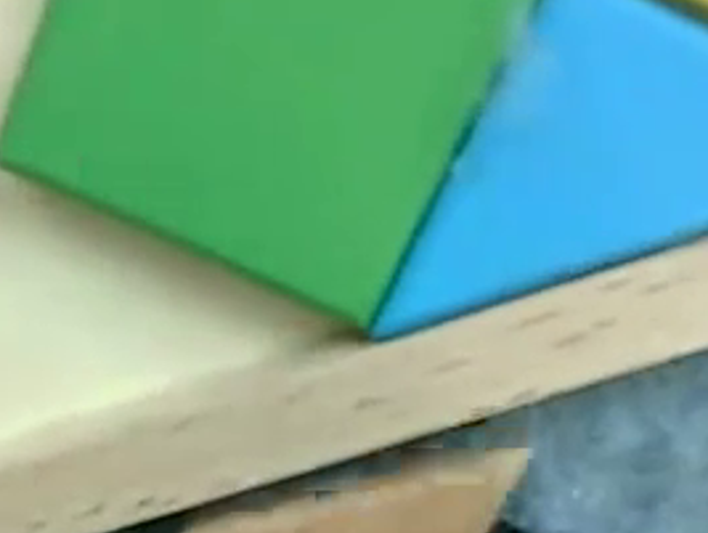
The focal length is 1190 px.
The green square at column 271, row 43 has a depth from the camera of 9.9 cm.
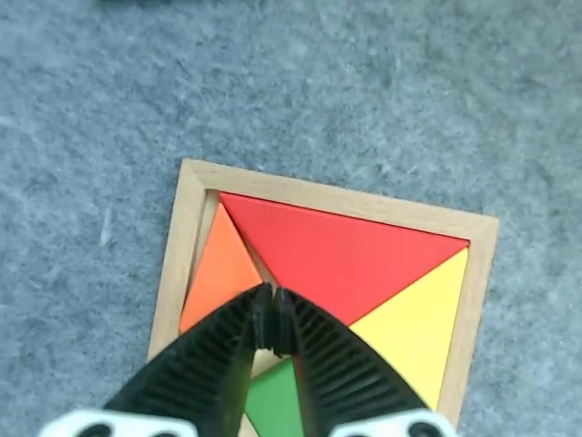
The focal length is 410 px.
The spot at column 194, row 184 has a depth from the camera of 15.4 cm.
